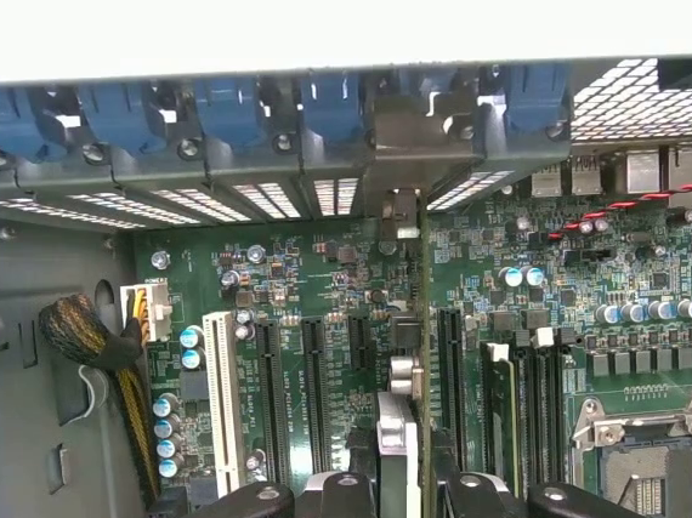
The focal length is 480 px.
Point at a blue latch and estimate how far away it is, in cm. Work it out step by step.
Pixel: (227, 115)
Edges: (199, 117), (260, 108)
Size in the image = √((260 − 199)² + (117 − 108)²) = 62 px
Physical size ≈ 1.2 cm
Distance from the camera = focal length × physical size / size in the image = 480 × 1.2 / 62 = 9.3 cm
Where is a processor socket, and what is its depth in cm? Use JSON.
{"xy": [646, 467], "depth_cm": 23.2}
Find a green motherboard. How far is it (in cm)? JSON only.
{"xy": [288, 291], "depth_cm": 21.7}
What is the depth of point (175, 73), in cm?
6.4
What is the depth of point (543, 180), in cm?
20.6
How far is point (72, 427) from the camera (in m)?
0.17
